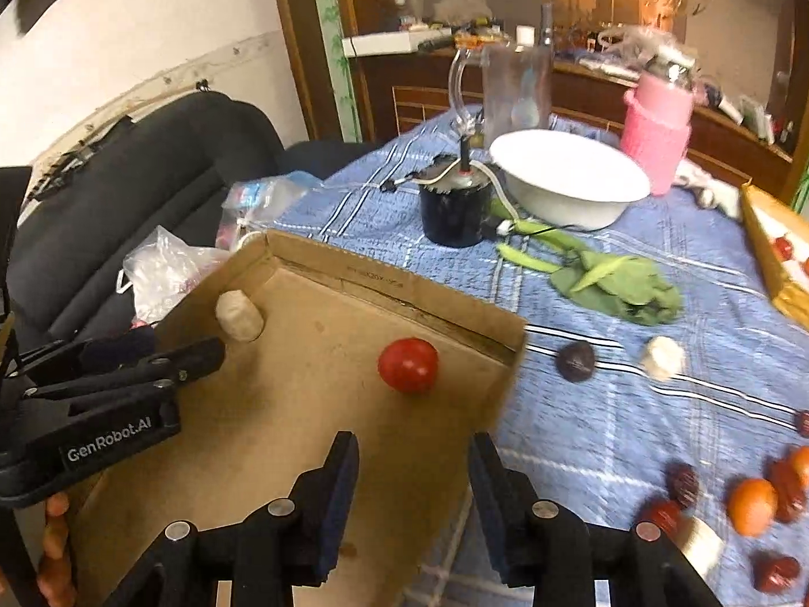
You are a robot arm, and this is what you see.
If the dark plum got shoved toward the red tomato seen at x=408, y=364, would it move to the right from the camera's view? no
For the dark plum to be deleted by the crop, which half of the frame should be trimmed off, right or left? right
